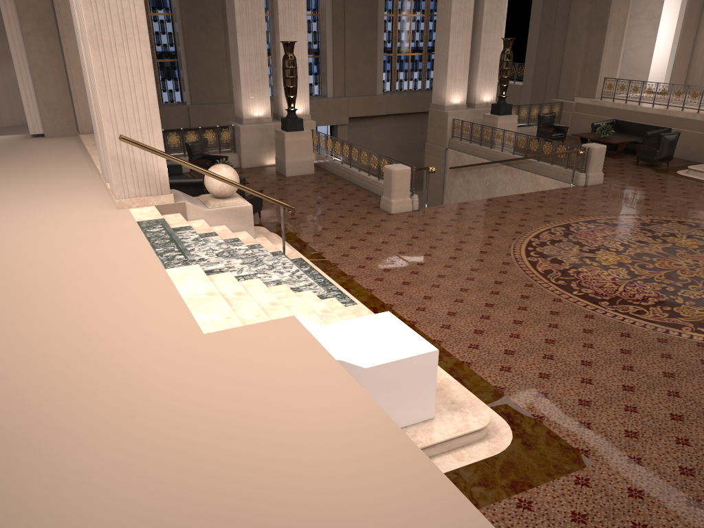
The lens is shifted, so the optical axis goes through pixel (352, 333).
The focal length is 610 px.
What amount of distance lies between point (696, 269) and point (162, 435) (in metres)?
8.06

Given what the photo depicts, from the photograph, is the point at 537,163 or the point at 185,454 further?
the point at 537,163

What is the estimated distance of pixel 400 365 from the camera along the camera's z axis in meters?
4.76

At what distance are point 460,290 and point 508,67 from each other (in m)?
10.1

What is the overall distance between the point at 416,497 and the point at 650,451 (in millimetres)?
2844

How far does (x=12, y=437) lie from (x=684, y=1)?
896 inches

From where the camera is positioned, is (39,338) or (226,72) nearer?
(39,338)

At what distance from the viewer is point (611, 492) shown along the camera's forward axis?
4572 millimetres

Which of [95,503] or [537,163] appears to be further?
[537,163]

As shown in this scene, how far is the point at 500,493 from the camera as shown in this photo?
456 cm

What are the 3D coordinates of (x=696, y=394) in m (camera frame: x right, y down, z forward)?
(3.28, 0.58, 5.77)

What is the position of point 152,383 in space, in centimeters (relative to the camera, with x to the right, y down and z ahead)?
(-136, 34, 413)

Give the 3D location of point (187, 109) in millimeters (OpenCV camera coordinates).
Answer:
(-5409, -7354, 19897)

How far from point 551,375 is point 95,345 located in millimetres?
4233

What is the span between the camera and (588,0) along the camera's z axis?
1749cm

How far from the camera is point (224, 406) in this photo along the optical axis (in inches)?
153

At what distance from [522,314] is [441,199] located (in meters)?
10.9

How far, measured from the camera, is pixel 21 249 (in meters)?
6.55

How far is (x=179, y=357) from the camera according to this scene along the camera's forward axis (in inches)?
175

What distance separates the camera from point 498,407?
5581 mm

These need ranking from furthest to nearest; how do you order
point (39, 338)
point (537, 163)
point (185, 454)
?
point (537, 163), point (39, 338), point (185, 454)

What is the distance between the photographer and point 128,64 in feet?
24.1

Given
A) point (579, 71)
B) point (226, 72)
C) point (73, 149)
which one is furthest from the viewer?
point (226, 72)
